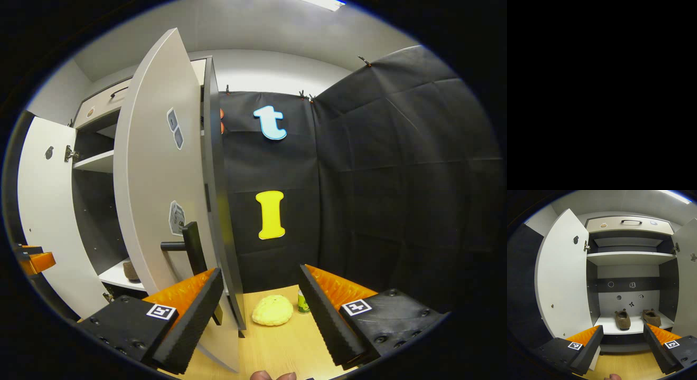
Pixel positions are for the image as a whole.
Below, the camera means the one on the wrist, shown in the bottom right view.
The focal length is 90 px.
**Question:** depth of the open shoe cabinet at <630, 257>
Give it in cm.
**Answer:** Approx. 43.2 cm

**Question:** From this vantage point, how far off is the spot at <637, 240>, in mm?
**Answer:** Approx. 469 mm

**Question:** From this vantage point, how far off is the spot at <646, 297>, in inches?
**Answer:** Approx. 23.8 in

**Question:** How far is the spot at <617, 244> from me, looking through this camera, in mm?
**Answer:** Approx. 579 mm

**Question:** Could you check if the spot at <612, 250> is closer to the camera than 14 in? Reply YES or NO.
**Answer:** NO

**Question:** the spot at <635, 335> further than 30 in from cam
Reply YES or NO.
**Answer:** NO

